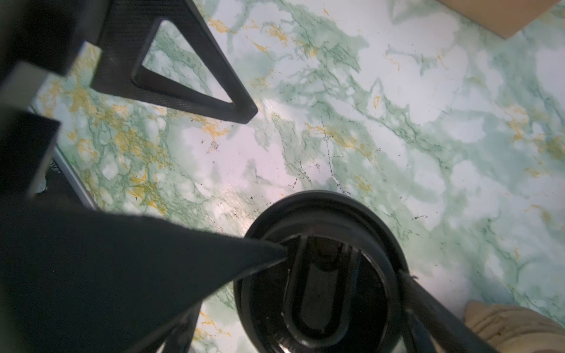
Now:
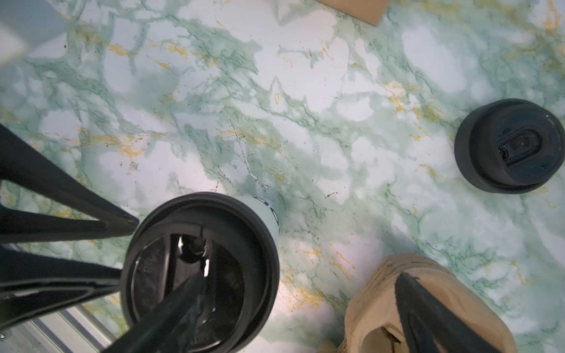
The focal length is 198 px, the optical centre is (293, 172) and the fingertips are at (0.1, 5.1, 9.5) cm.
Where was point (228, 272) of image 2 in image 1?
[367, 290]
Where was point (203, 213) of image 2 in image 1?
[343, 217]
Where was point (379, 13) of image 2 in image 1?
[518, 28]
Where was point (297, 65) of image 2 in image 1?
[404, 69]
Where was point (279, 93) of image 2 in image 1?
[379, 97]
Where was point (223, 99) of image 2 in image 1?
[317, 93]
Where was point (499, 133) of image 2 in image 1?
out of view
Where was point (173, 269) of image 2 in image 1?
[305, 274]
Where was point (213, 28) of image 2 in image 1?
[319, 17]
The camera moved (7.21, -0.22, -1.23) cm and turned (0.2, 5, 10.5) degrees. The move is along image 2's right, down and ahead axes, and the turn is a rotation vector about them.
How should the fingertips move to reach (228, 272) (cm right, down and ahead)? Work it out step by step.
In image 1: (367, 290)
Lens distortion: small
With the camera's turn undone = (367, 290) rotated by (-0.2, -5, -10.5) degrees = (368, 274)
Parallax in x = 368 − 228 = 140 px
Pixels from centre = 368 − 293 = 75 px
Depth = (focal length × move right − pixels from centre × move ahead) / parallax = (198 × 7.21 − 75 × (-1.23)) / 140 = (1427.58 − (-92.25)) / 140 = 1519.83 / 140 = 10.9 cm
Right of the camera ≈ -3.6 cm
Down from the camera ≈ 5.1 cm
From the fingertips = (right, down, depth) − fingertips = (-3.6, 5.1, 10.9) − (0.1, 5.1, 9.5) = (-3.7, 0.0, 1.4) cm
Is that point where the fingertips would close? maybe
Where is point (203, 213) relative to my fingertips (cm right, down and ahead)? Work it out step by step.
In image 1: (343, 217)
Lens distortion: small
With the camera's turn undone = (343, 217) rotated by (-0.2, -5, -10.5) degrees = (332, 209)
Parallax in x = 332 − 203 = 129 px
Pixels from centre = 332 − 293 = 39 px
Depth = (focal length × move right − pixels from centre × move ahead) / parallax = (198 × 7.21 − 39 × (-1.23)) / 129 = (1427.58 − (-47.97)) / 129 = 1475.55 / 129 = 11.4 cm
Right of the camera ≈ -5.3 cm
Down from the camera ≈ 2.2 cm
From the fingertips = (right, down, depth) − fingertips = (-5.3, 2.2, 11.4) − (0.1, 5.1, 9.5) = (-5.4, -2.9, 1.9) cm
Is that point where the fingertips would close? no
